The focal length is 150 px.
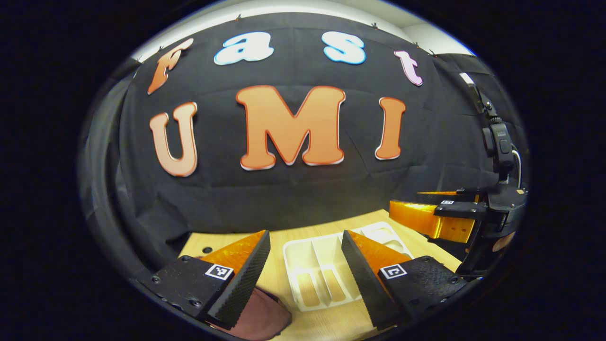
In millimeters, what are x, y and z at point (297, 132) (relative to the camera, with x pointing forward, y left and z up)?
(497, 14, 159)

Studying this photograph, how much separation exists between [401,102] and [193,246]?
50.88 inches

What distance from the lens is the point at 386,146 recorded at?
1.948 ft

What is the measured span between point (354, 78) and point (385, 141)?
33.5 centimetres

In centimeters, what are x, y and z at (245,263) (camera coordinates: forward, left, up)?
(8.3, 3.9, -7.1)

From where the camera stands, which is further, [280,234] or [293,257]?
[280,234]

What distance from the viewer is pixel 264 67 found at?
1.276ft

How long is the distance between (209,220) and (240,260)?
25.91 inches

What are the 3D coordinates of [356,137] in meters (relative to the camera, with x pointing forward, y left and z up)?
(0.561, -0.218, 0.167)

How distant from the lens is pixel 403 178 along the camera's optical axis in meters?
0.716

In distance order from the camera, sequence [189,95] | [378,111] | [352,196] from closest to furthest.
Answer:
[189,95], [378,111], [352,196]

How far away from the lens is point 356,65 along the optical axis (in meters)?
0.434

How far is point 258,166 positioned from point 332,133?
29.7 centimetres

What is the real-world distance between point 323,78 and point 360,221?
77.6cm

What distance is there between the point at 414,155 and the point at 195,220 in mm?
1206

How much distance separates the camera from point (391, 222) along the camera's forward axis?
699 millimetres

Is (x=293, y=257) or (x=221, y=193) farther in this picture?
(x=221, y=193)

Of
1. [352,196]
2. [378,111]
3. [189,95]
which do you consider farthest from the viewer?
[352,196]

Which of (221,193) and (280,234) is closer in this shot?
(221,193)

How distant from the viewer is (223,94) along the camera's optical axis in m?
0.400

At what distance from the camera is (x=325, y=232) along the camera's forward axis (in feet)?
2.216

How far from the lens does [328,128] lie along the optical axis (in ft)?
1.689

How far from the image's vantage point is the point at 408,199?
79.7cm
